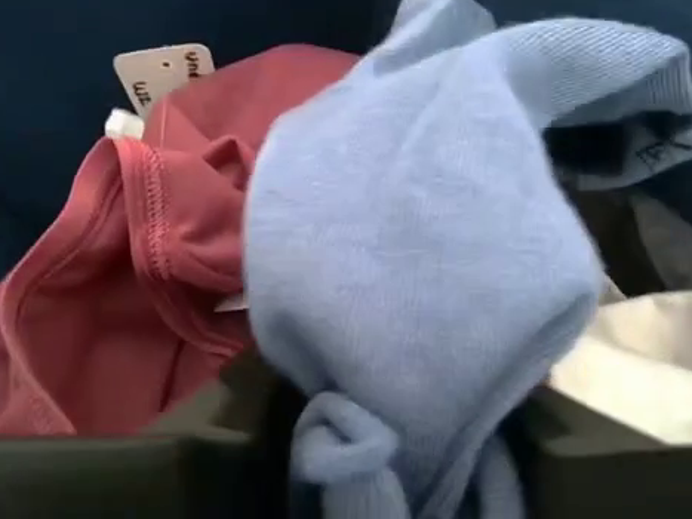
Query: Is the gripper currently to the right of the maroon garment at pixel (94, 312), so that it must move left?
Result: yes
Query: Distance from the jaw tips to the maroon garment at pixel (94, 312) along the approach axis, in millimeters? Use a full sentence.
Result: The fingertips would draw even with the maroon garment at pixel (94, 312) after a forward move of 29 mm.
